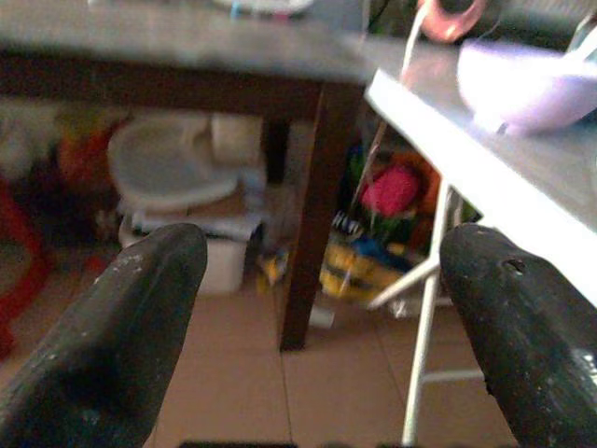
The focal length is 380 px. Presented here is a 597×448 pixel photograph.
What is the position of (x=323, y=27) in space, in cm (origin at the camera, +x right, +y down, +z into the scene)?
(3.9, -37.7, 73.5)

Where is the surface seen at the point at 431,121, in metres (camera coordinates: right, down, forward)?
(0.133, -0.103, 0.392)

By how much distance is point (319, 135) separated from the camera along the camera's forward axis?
0.580m

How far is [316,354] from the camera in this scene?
3.124 feet

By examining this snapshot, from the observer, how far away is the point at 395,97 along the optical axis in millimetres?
470

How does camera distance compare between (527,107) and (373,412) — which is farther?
(373,412)

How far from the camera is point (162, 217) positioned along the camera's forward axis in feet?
2.960

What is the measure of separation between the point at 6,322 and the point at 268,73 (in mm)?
785

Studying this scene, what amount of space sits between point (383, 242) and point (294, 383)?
15.90 inches

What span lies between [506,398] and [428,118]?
1.212 ft

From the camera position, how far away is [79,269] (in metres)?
1.064

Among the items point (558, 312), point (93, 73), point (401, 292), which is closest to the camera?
point (558, 312)

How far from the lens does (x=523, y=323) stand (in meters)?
0.067

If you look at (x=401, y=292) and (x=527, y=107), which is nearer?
(x=527, y=107)

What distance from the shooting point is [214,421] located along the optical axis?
0.801 metres

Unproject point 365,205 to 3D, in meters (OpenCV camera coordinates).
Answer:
(0.176, -0.045, 1.075)

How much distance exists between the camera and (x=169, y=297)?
0.075 metres

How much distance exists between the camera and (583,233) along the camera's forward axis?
0.738 feet

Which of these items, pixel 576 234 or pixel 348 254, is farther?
pixel 348 254

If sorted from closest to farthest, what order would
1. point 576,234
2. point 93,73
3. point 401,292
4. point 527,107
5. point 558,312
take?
point 558,312, point 576,234, point 527,107, point 93,73, point 401,292

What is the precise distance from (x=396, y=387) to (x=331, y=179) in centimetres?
57.5

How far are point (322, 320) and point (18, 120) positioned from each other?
933 millimetres

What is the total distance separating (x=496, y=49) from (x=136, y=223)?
795mm
